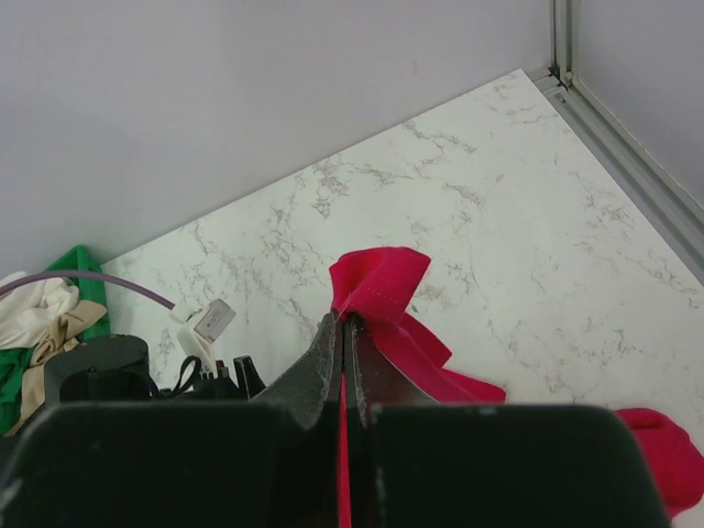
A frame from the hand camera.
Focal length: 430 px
From this vantage point, how far off is pixel (x=633, y=101)? Use m.
0.547
How far off is pixel (x=682, y=382) from whoever took this picture? Use m.
0.381
what is distance of pixel (x=554, y=376) to the camera
Use m.
0.424
